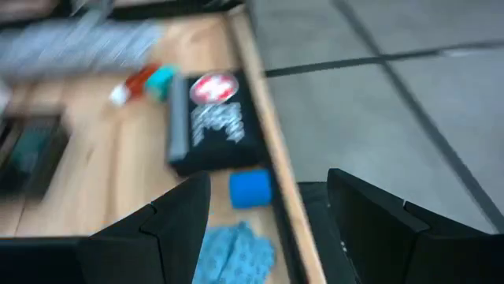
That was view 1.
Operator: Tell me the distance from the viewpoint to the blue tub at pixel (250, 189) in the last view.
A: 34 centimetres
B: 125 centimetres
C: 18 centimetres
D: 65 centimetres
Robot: A
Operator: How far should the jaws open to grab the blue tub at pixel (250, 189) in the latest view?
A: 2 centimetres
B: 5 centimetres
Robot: B
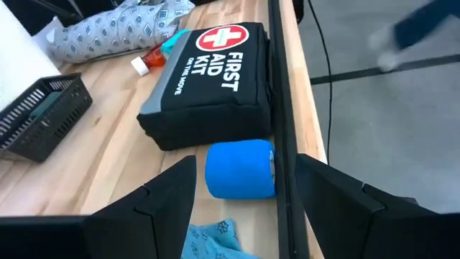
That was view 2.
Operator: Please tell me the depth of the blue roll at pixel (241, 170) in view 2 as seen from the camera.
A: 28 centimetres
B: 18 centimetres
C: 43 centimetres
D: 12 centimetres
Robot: B
